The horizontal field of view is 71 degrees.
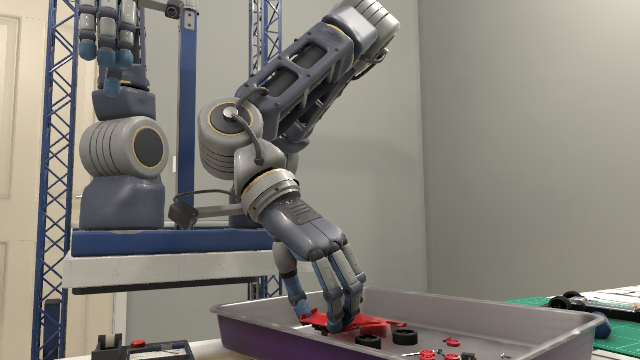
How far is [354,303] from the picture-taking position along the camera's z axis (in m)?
0.415

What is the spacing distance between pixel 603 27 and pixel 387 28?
75.84 inches

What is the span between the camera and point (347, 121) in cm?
291.2

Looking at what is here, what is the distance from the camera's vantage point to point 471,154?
277.4 centimetres

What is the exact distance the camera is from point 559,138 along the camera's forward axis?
2.261 metres

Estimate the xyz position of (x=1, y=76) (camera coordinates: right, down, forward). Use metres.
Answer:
(-1.463, -0.475, 2.071)

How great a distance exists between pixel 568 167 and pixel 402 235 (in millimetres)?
1138

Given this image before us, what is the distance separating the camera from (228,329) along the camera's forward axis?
16.92 inches

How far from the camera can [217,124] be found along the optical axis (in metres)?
0.473

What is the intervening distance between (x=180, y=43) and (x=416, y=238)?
238.1 centimetres

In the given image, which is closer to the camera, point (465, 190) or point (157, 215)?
point (157, 215)

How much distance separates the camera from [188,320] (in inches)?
92.20

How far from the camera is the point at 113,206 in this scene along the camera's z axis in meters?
0.758

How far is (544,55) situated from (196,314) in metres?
2.268

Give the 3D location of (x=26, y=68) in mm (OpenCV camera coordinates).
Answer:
(-1378, -524, 2117)

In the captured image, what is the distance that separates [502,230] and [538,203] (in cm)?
27.7

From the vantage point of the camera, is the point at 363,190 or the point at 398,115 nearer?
the point at 363,190

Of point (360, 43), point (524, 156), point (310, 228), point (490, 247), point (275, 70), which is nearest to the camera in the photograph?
point (310, 228)

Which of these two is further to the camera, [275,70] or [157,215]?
[157,215]

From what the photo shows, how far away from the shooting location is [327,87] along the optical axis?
0.616 meters

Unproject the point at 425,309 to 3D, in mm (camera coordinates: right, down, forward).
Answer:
(121, 149, 518)

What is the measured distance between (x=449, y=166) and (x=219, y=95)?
151.6 cm

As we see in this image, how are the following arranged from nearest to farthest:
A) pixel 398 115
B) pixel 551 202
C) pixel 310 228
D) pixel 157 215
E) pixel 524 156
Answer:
pixel 310 228 < pixel 157 215 < pixel 551 202 < pixel 524 156 < pixel 398 115
